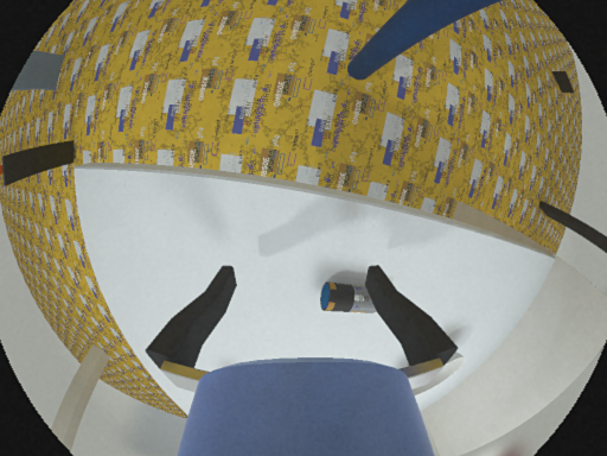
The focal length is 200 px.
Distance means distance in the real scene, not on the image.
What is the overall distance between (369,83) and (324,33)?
10.77 inches

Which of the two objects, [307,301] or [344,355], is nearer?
[307,301]

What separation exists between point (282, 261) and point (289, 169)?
2.009 ft

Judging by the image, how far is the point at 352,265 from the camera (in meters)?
0.173

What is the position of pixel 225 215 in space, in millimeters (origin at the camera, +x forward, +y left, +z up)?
(146, 59, 9)

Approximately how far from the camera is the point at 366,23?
488mm

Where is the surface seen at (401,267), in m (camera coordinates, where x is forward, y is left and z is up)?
(0.180, -0.097, -0.039)

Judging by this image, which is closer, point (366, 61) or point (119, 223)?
point (119, 223)

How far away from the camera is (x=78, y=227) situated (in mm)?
694

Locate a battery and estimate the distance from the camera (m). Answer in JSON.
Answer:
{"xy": [345, 298], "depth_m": 0.158}

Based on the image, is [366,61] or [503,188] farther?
[503,188]

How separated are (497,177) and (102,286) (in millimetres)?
1638

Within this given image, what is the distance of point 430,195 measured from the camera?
81.0 cm

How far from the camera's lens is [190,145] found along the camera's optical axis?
64.8cm

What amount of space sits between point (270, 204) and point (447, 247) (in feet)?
0.611

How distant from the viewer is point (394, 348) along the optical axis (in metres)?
0.244

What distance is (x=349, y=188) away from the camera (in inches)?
30.37

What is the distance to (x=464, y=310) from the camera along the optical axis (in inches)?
9.28
